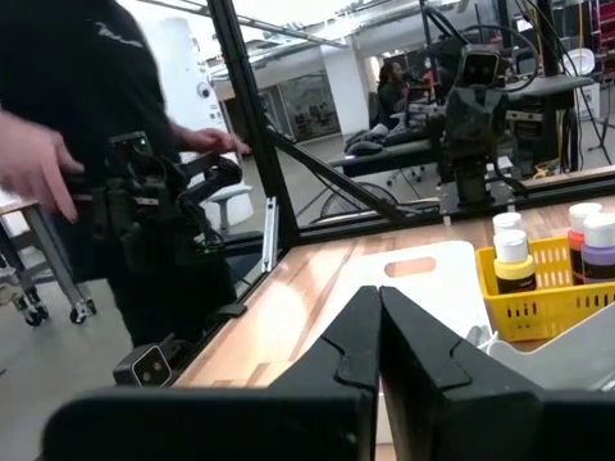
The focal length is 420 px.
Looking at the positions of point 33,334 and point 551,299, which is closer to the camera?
point 551,299

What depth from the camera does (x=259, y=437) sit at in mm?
36

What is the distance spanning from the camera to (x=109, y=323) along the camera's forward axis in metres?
3.066

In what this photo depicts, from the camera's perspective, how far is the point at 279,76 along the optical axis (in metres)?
5.022

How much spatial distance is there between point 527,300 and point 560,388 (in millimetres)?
81

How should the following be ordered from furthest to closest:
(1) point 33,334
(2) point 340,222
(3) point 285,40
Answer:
1. (3) point 285,40
2. (1) point 33,334
3. (2) point 340,222

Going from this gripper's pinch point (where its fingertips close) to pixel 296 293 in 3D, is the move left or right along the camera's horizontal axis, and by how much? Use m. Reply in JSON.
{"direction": "left", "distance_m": 0.034}

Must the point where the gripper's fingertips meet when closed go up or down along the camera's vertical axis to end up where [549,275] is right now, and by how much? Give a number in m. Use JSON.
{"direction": "down", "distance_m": 0.030}

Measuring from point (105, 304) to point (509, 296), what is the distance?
3646 millimetres

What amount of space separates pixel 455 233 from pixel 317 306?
0.269 meters

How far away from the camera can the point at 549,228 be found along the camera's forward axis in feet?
1.928

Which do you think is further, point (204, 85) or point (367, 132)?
point (204, 85)

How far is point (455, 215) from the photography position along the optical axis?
2.338ft

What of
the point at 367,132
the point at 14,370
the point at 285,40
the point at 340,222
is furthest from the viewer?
the point at 285,40

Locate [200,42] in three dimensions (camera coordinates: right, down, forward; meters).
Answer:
(-1.040, -1.847, 4.194)

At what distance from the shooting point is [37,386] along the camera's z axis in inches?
96.61

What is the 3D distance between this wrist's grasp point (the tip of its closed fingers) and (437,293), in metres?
0.364

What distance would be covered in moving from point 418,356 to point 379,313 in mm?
20

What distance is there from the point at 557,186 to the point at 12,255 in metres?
3.791

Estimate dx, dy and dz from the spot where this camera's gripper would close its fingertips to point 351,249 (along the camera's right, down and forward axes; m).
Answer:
(0.061, 0.014, 0.634)

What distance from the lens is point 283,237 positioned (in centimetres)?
83.5

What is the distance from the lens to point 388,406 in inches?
3.53

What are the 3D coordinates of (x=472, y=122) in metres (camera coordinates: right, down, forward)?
(0.200, -0.131, 0.491)

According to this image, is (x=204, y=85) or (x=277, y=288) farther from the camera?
(x=204, y=85)

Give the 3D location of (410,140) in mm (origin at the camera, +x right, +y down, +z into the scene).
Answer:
(331, -288, 1309)

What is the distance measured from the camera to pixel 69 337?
304.1cm

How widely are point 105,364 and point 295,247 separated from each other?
83.92 inches
